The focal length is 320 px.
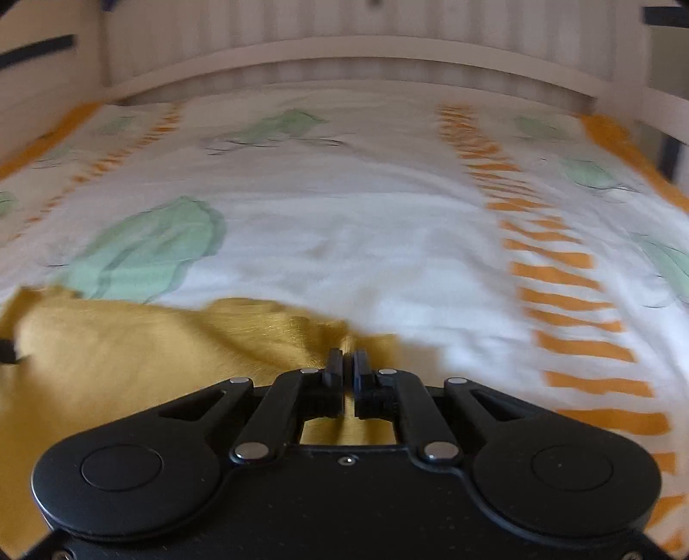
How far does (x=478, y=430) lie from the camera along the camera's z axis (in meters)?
0.062

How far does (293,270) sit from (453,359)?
12.8 cm

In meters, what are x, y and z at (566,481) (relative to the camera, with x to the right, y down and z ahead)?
(0.040, 0.036, 0.040)

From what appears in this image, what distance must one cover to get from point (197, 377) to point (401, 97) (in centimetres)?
80.5

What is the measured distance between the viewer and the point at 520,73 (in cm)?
63.7

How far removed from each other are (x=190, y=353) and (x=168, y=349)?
0.017 metres

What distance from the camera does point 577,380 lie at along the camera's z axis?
0.468 ft

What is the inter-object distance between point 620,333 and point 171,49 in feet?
4.220

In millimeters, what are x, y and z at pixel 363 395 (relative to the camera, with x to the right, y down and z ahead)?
(4, 35, 97)

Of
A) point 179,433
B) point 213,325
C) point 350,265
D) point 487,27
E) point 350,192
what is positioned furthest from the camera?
point 487,27

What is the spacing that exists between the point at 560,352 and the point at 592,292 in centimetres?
8.8

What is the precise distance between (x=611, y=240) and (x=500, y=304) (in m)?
0.202

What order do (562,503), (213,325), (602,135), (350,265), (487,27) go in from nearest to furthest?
(562,503)
(213,325)
(350,265)
(602,135)
(487,27)

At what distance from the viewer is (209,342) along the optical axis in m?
0.170

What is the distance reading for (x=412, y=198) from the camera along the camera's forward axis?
12.22 inches

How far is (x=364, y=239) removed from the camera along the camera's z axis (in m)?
0.262

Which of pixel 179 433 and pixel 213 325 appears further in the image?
pixel 213 325

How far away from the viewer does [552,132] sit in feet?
1.846

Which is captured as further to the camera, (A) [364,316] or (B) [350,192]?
(B) [350,192]

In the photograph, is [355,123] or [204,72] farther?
[204,72]

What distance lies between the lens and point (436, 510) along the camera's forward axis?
42 mm

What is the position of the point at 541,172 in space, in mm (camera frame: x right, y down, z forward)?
(291, -169, 404)

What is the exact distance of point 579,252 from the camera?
245 mm
